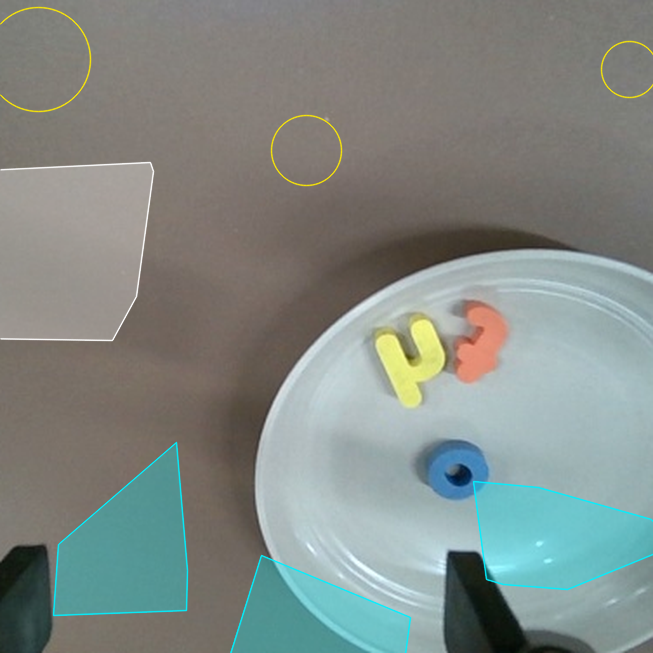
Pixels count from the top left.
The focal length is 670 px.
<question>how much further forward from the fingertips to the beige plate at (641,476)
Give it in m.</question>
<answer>0.111</answer>
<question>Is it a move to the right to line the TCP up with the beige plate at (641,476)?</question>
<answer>yes</answer>
